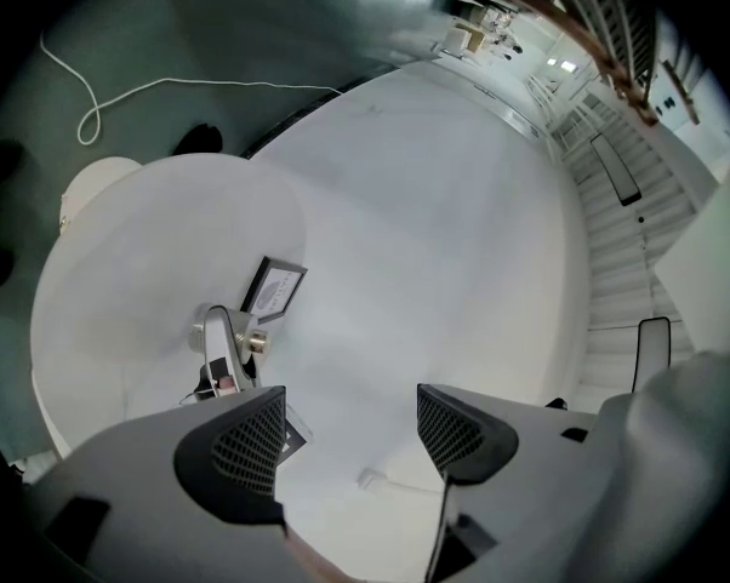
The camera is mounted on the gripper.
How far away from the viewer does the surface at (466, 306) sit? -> ~71.0 cm
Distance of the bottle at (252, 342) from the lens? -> ~19.9 cm
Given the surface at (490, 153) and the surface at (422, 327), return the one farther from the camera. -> The surface at (490, 153)
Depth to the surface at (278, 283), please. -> ~37.2 cm
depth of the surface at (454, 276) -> ~73.2 cm
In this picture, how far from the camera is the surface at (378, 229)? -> ~73.7 cm
